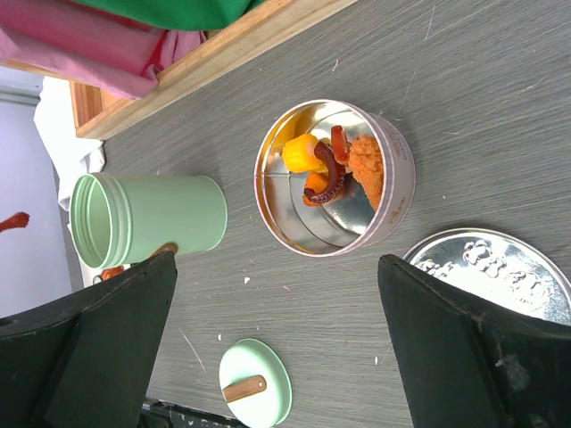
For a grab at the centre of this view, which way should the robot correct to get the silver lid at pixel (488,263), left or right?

Right

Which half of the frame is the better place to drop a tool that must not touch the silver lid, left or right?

Left

